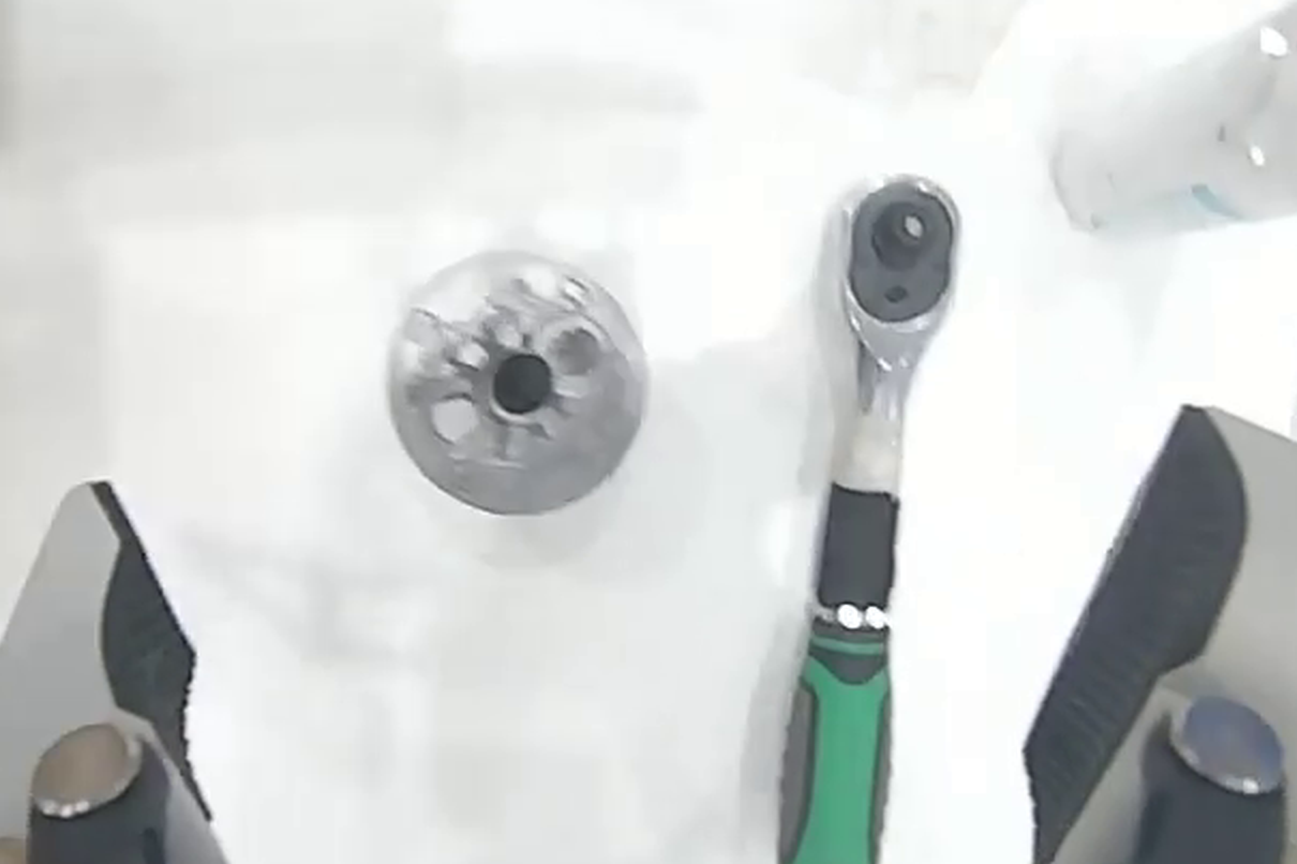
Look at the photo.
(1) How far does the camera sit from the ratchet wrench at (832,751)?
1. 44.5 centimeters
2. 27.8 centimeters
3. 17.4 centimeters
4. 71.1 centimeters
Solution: 2
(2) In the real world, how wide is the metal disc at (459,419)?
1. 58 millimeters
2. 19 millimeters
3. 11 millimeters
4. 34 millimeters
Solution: 1
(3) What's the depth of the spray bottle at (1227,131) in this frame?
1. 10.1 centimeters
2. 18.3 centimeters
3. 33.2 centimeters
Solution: 2
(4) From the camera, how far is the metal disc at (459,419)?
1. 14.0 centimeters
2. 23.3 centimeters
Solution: 2
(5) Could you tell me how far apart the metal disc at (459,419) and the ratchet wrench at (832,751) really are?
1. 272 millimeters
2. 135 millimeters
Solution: 2
